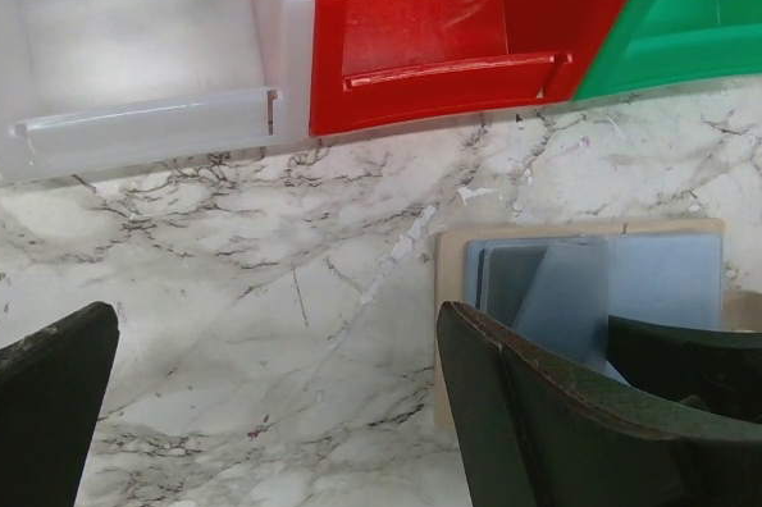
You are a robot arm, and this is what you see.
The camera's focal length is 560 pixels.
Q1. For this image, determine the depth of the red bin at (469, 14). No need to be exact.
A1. Around 26 centimetres.

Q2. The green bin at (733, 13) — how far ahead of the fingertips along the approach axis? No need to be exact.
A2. Around 19 centimetres.

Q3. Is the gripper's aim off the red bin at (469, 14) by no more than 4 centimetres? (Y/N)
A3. N.

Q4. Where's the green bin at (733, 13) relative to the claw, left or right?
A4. Right.

